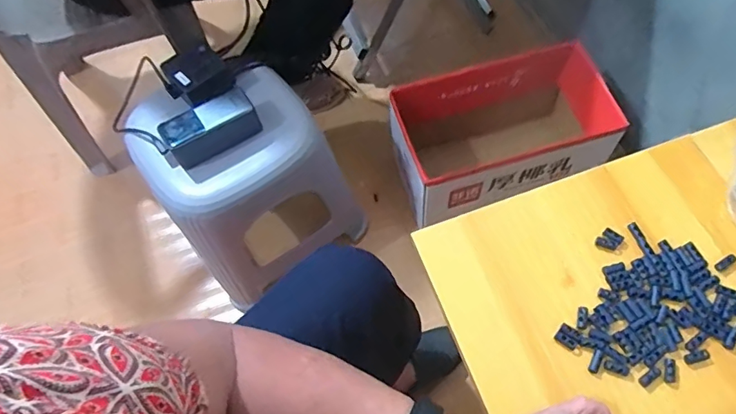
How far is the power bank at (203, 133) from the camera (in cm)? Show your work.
Opposite edges: (164, 154), (254, 107)
Physical size ≈ 14.4 cm
Apparent size = √((254 - 164)² + (154 - 107)²) = 102 px
Focal length ≈ 490 px
Distance from the camera = focal length · physical size / apparent size = 490 · 14.4 / 102 = 69.2 cm
